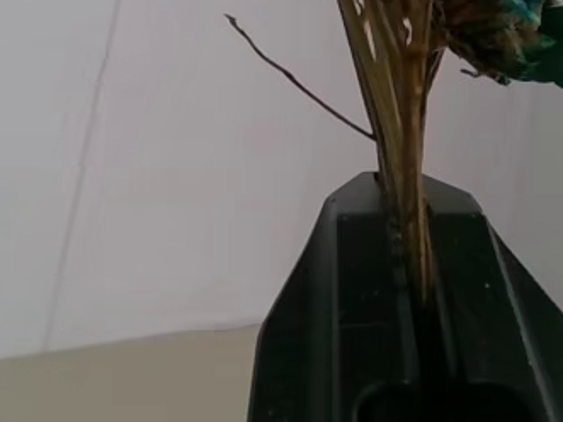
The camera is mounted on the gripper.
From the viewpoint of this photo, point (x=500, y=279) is 6.8 cm away.
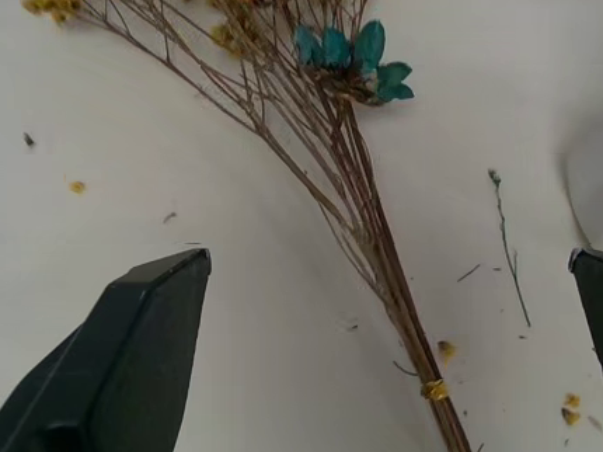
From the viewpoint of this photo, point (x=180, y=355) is 8.8 cm away.
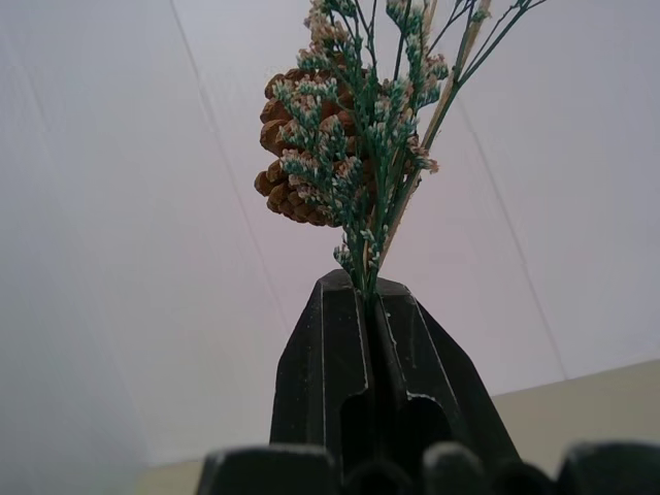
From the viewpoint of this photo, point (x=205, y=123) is 70.6 cm away.
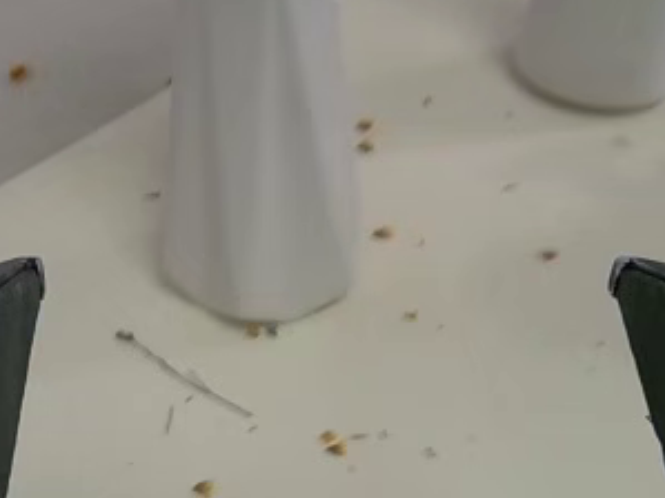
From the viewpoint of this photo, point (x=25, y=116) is 42.2 cm away.
